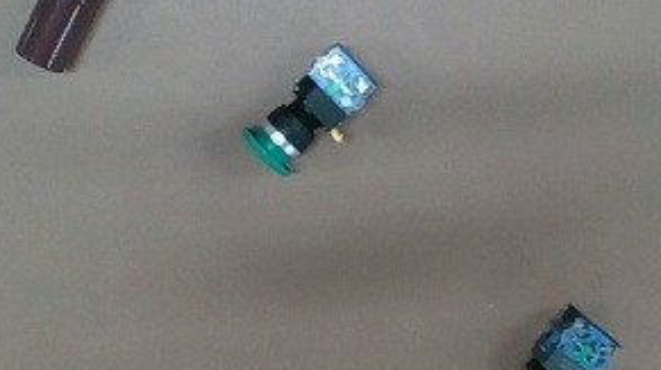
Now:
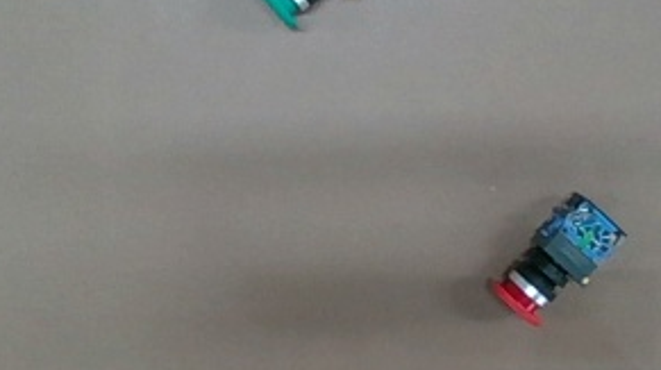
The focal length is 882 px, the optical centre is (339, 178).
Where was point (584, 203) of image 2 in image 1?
[579, 318]
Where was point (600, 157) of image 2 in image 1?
[591, 271]
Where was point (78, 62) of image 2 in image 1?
[83, 217]
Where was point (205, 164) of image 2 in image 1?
[211, 304]
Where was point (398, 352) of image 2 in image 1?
out of view
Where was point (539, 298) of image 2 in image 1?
out of view
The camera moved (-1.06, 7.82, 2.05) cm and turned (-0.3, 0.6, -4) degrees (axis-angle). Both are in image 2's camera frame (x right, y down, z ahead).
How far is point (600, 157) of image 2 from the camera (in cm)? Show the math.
Match in image 1: (591, 271)
Lens distortion: small
With the camera's turn undone = (591, 271) rotated by (0.3, -0.6, 4) degrees = (574, 283)
Shift in y = 283 - 157 = 126 px
Pixels from centre = 283 - 178 = 105 px
Depth = (focal length * move down - pixels from centre * move ahead) / shift = (882 * 7.82 - 105 * 2.05) / 126 = (6897.24 - 215.25) / 126 = 6681.99 / 126 = 53.0 cm
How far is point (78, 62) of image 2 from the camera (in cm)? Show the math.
Match in image 1: (83, 217)
Lens distortion: small
With the camera's turn undone = (83, 217) rotated by (0.3, -0.6, 4) degrees = (71, 194)
Shift in y = 194 - 62 = 132 px
Pixels from centre = 194 - 178 = 16 px
Depth = (focal length * move down - pixels from centre * move ahead) / shift = (882 * 7.82 - 16 * 2.05) / 132 = (6897.24 - 32.8) / 132 = 6864.44 / 132 = 52.0 cm
